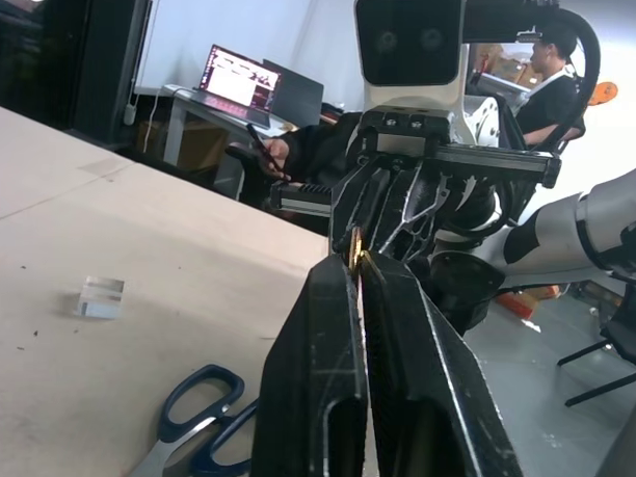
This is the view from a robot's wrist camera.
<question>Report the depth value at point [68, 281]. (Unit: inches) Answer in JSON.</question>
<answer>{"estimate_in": 13.4}</answer>
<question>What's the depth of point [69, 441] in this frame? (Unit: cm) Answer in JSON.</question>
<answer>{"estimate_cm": 22.7}</answer>
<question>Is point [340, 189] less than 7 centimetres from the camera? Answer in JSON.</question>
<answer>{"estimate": false}</answer>
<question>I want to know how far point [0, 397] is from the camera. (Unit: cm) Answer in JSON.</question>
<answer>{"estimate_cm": 23.4}</answer>
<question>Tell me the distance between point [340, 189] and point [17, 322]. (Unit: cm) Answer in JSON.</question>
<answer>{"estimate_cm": 26.9}</answer>
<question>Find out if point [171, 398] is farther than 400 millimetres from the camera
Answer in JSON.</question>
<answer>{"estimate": false}</answer>
